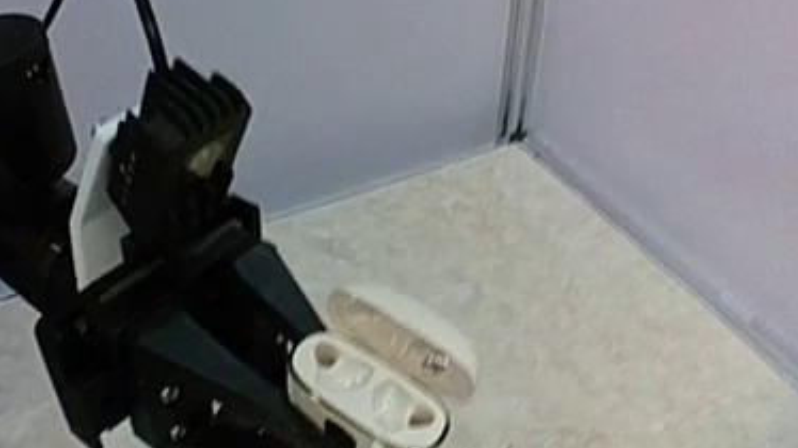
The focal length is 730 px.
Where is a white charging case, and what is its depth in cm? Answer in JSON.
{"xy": [380, 374], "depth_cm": 20.3}
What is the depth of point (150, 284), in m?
0.240
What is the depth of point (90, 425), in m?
0.235
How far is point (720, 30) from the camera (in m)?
0.612
